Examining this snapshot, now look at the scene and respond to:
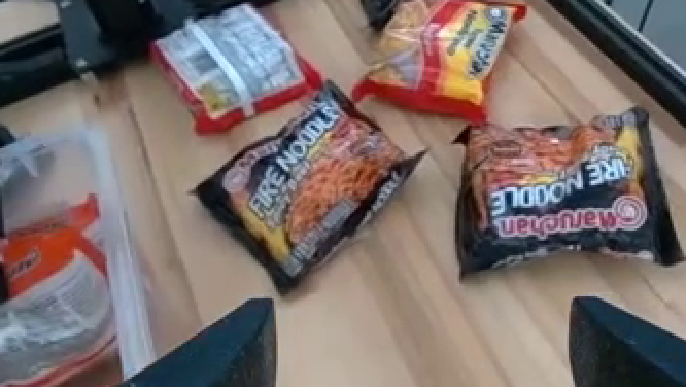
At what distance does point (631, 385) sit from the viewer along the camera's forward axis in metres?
0.085

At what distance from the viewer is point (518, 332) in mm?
425

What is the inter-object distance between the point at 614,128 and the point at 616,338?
415 mm

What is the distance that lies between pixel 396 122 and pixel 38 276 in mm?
302

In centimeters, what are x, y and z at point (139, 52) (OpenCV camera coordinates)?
(-19.6, -13.6, 65.9)

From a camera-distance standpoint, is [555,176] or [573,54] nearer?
[555,176]

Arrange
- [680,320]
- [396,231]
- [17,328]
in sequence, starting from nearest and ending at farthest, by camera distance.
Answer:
[17,328] → [680,320] → [396,231]

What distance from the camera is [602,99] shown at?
53.8cm

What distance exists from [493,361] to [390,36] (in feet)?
0.960

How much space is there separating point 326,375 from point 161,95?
32.6 cm

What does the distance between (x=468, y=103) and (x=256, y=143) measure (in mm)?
169

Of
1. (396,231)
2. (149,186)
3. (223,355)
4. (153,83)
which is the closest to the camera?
(223,355)

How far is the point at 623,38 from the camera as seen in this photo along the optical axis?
1.842 ft

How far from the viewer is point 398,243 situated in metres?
0.482

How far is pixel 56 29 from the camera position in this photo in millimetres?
693

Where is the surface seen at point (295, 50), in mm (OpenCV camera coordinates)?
(-43, -132, 625)

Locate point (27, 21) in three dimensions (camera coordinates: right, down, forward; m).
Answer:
(-0.341, -0.186, 0.743)

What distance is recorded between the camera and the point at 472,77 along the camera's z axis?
532mm

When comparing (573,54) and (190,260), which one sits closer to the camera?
(190,260)

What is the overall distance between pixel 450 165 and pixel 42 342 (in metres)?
0.308

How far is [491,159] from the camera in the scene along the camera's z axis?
0.466 meters

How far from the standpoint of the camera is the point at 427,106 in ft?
1.793
